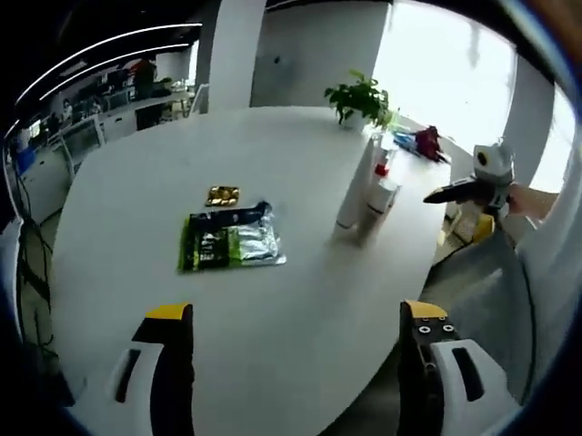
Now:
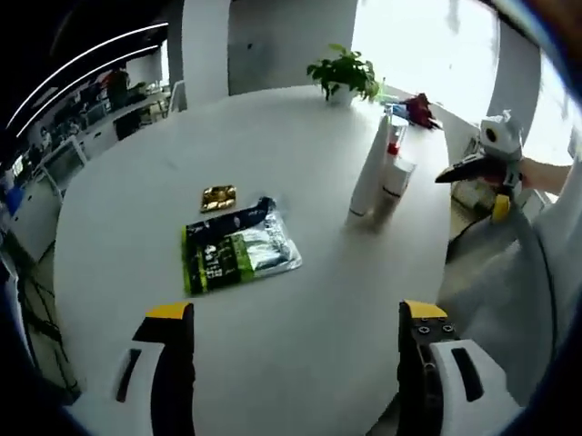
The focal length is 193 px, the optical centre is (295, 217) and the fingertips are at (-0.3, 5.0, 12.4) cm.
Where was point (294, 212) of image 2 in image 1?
[287, 217]
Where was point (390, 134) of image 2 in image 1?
[380, 157]
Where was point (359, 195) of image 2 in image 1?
[345, 209]
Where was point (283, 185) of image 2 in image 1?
[282, 194]
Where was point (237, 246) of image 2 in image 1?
[231, 237]
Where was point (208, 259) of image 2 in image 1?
[204, 244]
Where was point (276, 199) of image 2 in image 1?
[274, 204]
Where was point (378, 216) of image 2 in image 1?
[362, 231]
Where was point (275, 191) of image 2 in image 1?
[274, 198]
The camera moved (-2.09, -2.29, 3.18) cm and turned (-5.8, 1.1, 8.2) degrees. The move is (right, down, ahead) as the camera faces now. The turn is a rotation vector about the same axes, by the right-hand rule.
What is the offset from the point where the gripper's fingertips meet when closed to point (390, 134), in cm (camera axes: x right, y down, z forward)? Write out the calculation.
Match in image 1: (380, 157)
Lens distortion: too large to triangulate
Estimated depth ~ 22.0 cm
Right of the camera ~ 12.9 cm
Down from the camera ~ -11.2 cm
Offset = (right, down, depth) - fingertips = (12.9, -11.2, 22.0) - (-0.3, 5.0, 12.4) = (13.2, -16.2, 9.6) cm
Would closing now pinch that exact spot? no
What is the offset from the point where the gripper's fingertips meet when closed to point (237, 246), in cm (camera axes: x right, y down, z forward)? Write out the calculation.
Match in image 1: (231, 237)
Lens distortion: small
With the camera's turn undone = (231, 237) rotated by (5.8, -1.1, -8.2) degrees = (230, 227)
Parallax in y = 227 - 246 = -19 px
Pixels from centre = 227 - 217 = 10 px
Depth = (focal length * move down - pixels from centre * move ahead) / parallax = (193 * (-2.29) - 10 * 3.18) / (-19) = (-441.97 - 31.8) / (-19) = -473.77 / (-19) = 24.9 cm
Right of the camera ~ -7.7 cm
Down from the camera ~ 3.8 cm
Offset = (right, down, depth) - fingertips = (-7.7, 3.8, 24.9) - (-0.3, 5.0, 12.4) = (-7.4, -1.2, 12.5) cm
Would closing now pinch that exact spot? no
